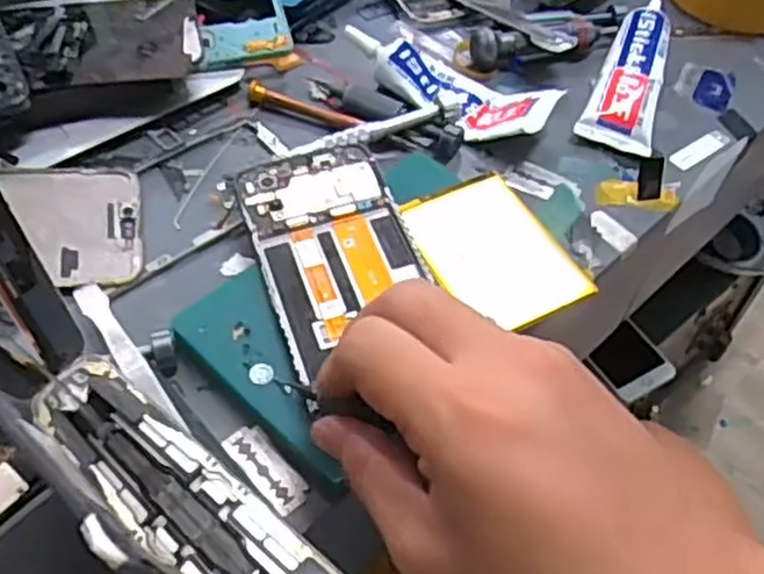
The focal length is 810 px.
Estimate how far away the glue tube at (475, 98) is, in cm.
46.2
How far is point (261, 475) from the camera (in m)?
0.333
